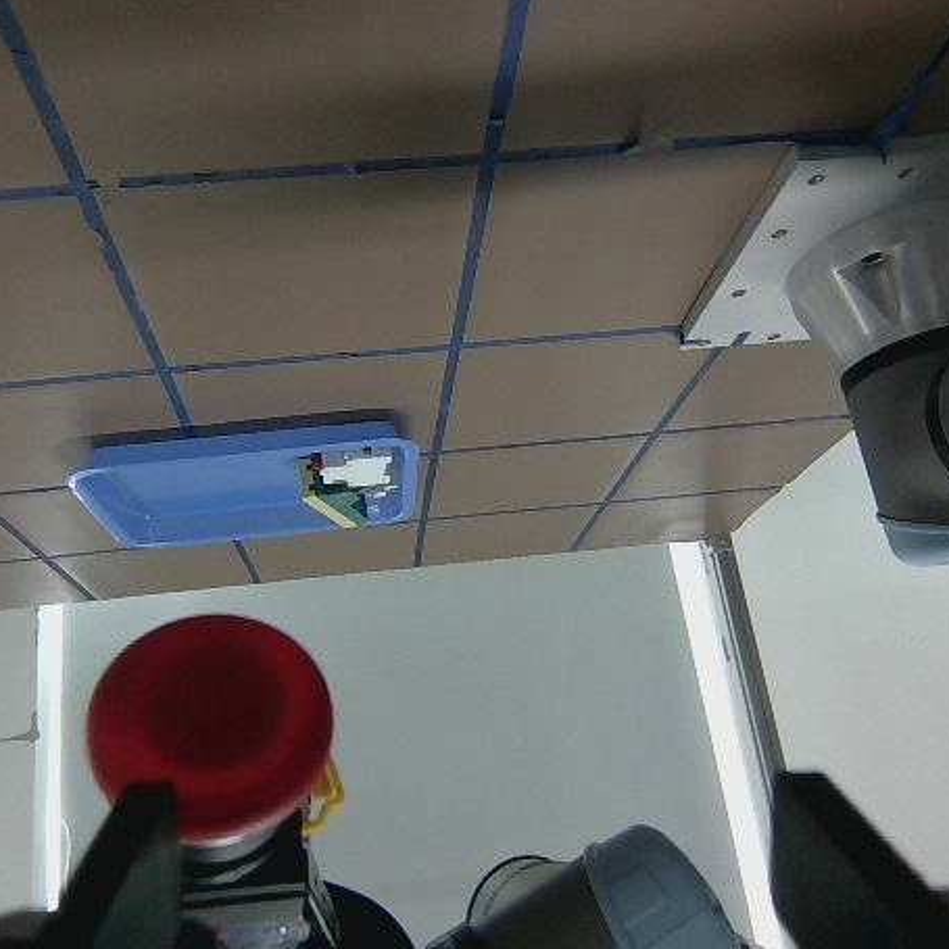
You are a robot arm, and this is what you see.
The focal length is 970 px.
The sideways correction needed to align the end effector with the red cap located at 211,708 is 4.4 centimeters left.
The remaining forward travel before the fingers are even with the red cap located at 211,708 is 0.6 centimeters.
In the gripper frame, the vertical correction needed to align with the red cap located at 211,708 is 1.3 centimeters up.
